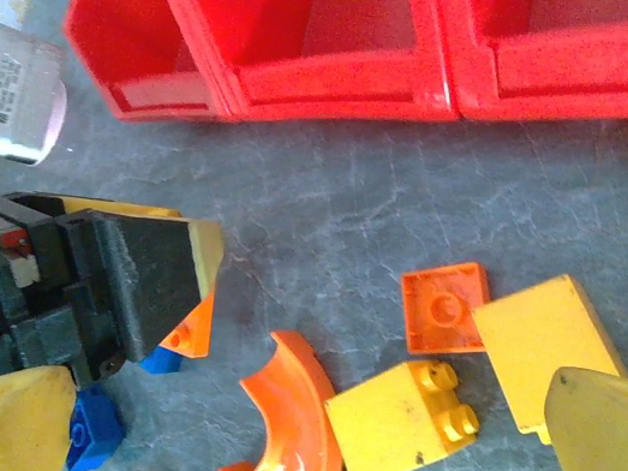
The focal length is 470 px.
- To drag the orange lego @ (x=440, y=296) toward the middle of the image, which side of it do you hold, right or left?
= left
- Suppose you stand behind the camera facing the same way. Which shoulder, left or right, is the orange lego @ (x=440, y=296) closer to?
= right
